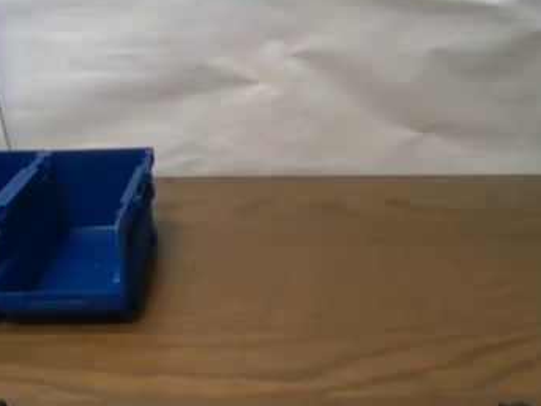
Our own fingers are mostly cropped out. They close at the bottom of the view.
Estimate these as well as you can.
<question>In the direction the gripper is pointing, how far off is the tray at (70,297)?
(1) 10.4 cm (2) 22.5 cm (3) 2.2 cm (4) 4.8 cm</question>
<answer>2</answer>
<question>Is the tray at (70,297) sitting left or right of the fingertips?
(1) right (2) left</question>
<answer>2</answer>
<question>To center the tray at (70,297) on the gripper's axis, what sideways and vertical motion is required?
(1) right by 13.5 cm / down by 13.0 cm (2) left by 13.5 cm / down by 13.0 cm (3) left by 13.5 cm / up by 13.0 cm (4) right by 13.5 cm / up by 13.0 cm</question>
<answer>2</answer>
